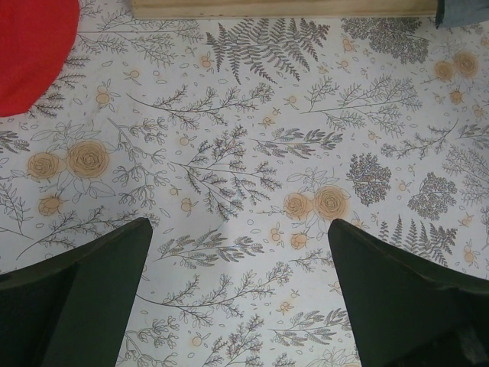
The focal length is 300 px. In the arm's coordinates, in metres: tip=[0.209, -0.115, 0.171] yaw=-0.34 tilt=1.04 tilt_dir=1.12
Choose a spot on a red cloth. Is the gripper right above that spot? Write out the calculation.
Red cloth: at (38, 32)
Where the gripper would land: (211, 229)
Gap right in the image ≈ -0.168 m
Gap up in the image ≈ 0.181 m
Image right, in the arm's axes = (cos(yaw), sin(yaw)) = (cos(-0.34), sin(-0.34)) = (0.943, -0.333)
Image up, in the arm's axes = (-sin(yaw), cos(yaw)) = (0.333, 0.943)
Move = gap right · image right + gap up · image up = -0.168 · (0.943, -0.333) + 0.181 · (0.333, 0.943) = (-0.098, 0.227) m
Target = tip + move = (0.209, -0.115) + (-0.098, 0.227) = (0.111, 0.112) m
Distance to move = √((-0.098)² + 0.227²) = 0.247 m
Lined up (within 0.02 m)? 0.247 ≥ 0.02, so no
